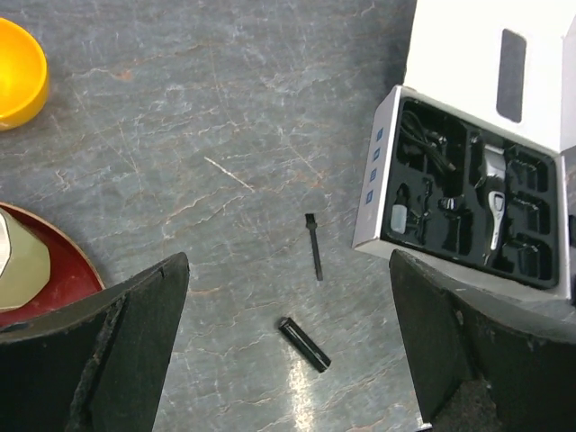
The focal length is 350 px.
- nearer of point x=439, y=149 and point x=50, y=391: Point x=50, y=391
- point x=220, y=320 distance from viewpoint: 36.7 centimeters
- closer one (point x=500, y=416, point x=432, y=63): Point x=500, y=416
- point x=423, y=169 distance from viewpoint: 44.9 centimeters
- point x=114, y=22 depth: 41.9 centimeters
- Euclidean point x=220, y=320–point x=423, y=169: 30.6 centimeters
